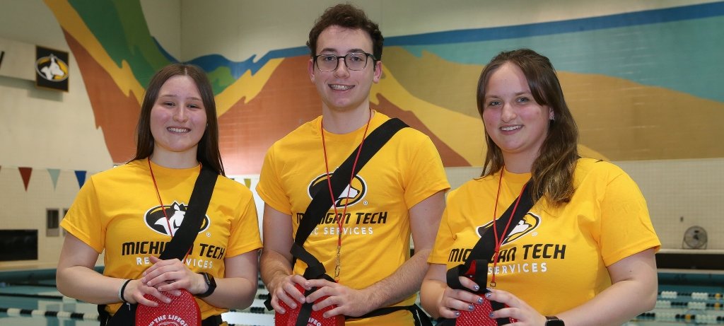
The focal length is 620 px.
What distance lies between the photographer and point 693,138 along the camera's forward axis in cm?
865

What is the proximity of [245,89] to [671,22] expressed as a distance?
288 inches

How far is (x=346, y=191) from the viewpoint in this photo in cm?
213

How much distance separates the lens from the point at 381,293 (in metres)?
1.98

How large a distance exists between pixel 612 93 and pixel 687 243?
2346 millimetres

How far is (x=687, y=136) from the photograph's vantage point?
28.5 ft

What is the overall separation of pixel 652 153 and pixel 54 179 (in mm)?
9169

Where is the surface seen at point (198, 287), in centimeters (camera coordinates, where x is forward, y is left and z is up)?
(180, 48, -36)

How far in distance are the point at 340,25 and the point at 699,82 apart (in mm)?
8054

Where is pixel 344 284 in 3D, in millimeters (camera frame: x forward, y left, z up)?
(2068, 58, -407)

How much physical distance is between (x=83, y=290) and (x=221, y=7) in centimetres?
1101

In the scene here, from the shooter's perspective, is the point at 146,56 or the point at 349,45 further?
the point at 146,56

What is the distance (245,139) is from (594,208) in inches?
412

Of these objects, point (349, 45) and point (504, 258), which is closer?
point (504, 258)

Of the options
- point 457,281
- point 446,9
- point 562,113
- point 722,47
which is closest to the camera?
point 457,281

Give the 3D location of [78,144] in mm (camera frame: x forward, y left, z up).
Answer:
(10375, 4769, 309)

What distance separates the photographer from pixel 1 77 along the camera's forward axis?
9273mm

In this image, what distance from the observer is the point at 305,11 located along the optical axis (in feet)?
37.3

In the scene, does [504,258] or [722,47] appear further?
[722,47]

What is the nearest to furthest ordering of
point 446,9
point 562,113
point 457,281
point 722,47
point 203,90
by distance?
point 457,281, point 562,113, point 203,90, point 722,47, point 446,9

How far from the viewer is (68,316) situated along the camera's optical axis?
5.68 m

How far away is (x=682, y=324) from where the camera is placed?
18.2 feet

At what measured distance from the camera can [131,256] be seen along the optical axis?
6.34 ft
